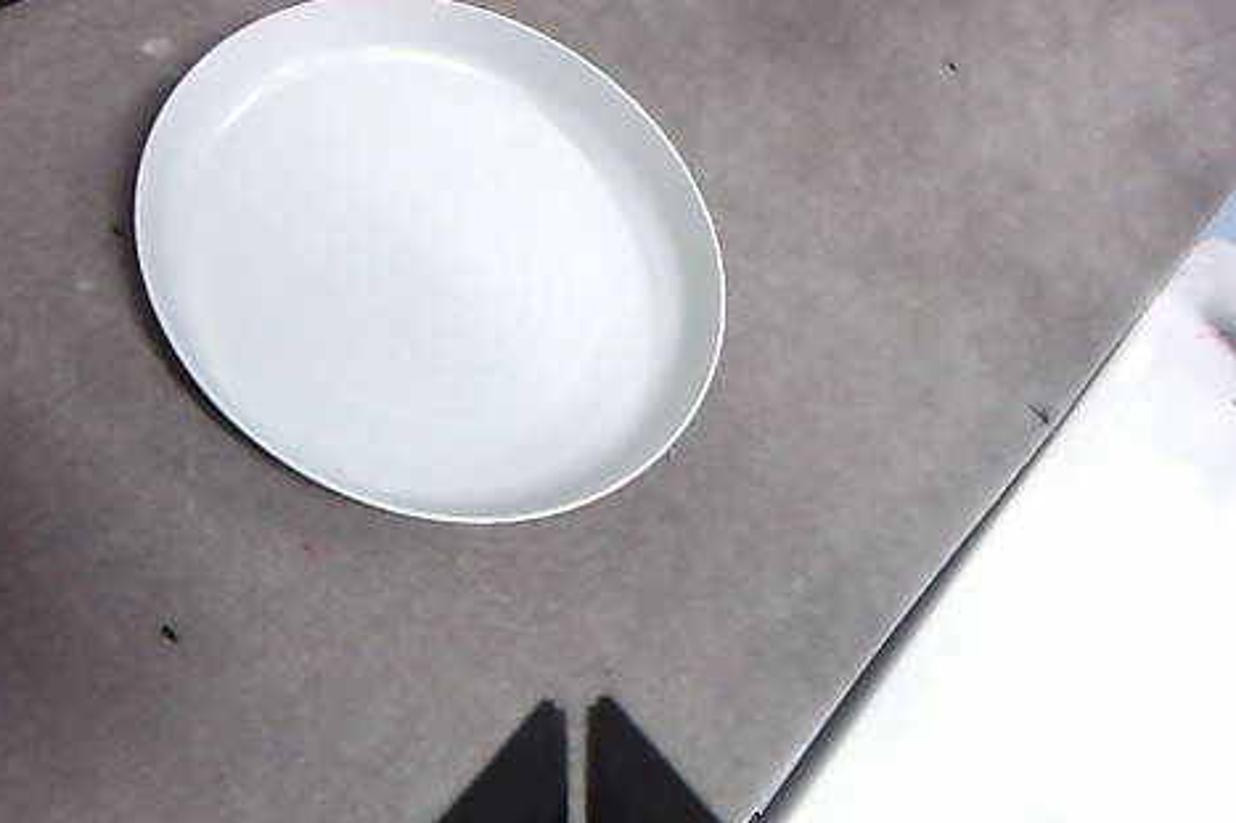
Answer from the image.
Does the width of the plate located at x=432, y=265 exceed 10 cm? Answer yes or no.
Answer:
yes
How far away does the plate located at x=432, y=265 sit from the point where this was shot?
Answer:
That's 38.7 cm.
